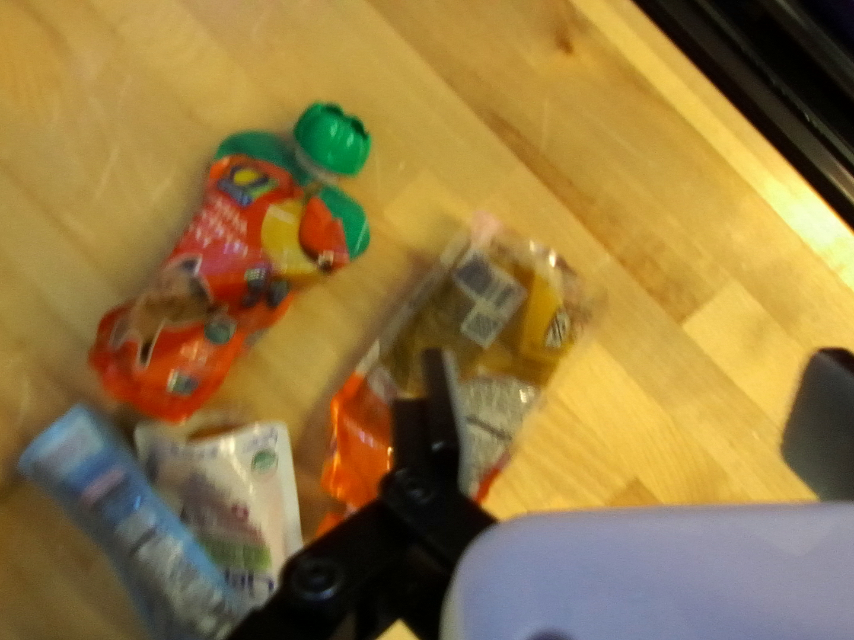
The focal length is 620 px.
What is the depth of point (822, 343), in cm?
25.2
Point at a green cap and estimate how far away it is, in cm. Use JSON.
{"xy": [331, 134], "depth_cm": 23.8}
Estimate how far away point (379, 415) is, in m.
0.262
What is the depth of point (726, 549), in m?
0.075
